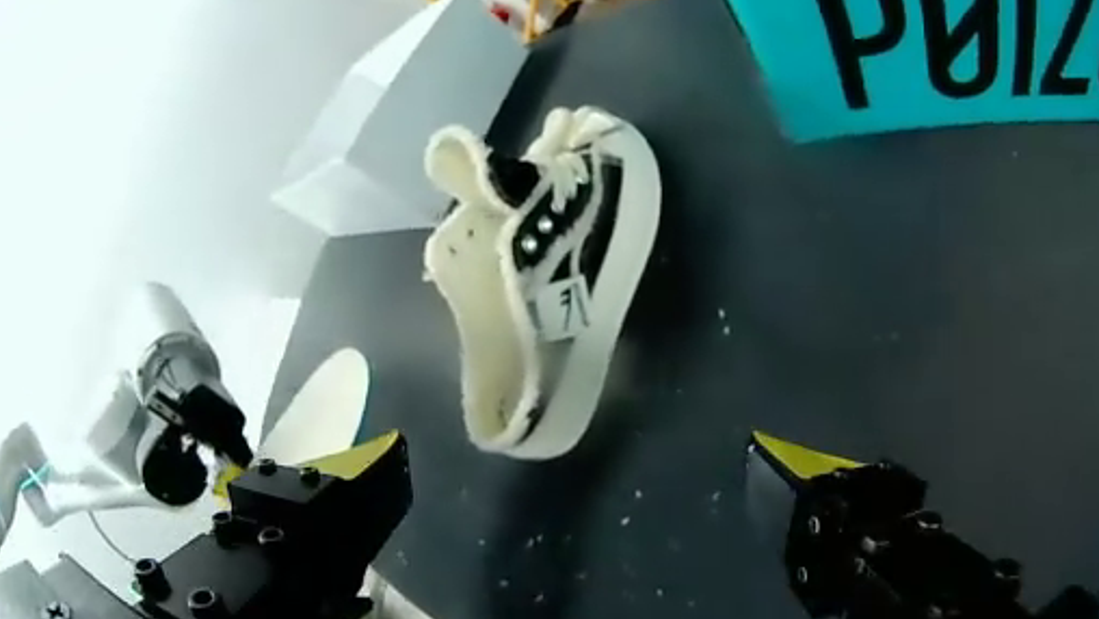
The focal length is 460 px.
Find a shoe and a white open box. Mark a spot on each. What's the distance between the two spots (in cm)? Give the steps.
Shoe: pixel (537, 267), depth ≈ 25.3 cm
White open box: pixel (405, 96), depth ≈ 44.7 cm
Gap in the image plane ≈ 25.8 cm
Depth gap = 44.7 − 25.3 = 19.4 cm
Total distance = √(gap in the image plane² + depth gap²) = √(25.8² + 19.4²) = 32.3 cm
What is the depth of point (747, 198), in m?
0.28
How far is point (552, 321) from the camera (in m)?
0.26
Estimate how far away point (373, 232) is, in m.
0.62
